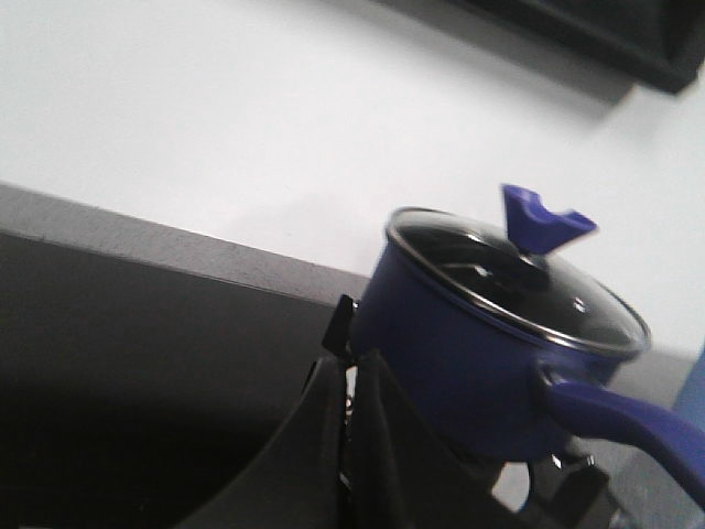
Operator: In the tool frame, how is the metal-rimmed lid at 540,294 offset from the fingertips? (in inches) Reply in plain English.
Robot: The fingertips will meet the metal-rimmed lid at 540,294 after a gripper-frame move of 4.2 inches to the right, 2.5 inches down and 7.0 inches forward.
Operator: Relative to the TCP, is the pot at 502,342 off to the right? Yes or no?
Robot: yes
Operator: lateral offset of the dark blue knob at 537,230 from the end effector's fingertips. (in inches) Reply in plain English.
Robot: Compared with the fingertips, the dark blue knob at 537,230 sits off to the side by 4.2 inches to the right.
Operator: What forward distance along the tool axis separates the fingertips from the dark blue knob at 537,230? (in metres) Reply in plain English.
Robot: Counting only the direction the gripper points, the dark blue knob at 537,230 is ahead of the jaw tips by 0.194 metres.
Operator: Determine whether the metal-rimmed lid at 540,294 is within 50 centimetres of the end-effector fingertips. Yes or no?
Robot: yes
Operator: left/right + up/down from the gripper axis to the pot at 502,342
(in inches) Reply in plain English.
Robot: To line the gripper up with the pot at 502,342 in its own frame, it should move 3.0 inches to the right and 2.8 inches down.
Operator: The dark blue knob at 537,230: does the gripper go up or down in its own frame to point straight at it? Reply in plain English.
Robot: For pointing at the dark blue knob at 537,230, the required vertical shift in the tool frame is down.
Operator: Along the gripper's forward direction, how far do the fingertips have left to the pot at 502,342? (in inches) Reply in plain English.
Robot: The forward distance from the fingertips along the gripper's pointing direction to the pot at 502,342 is 5.5 inches.
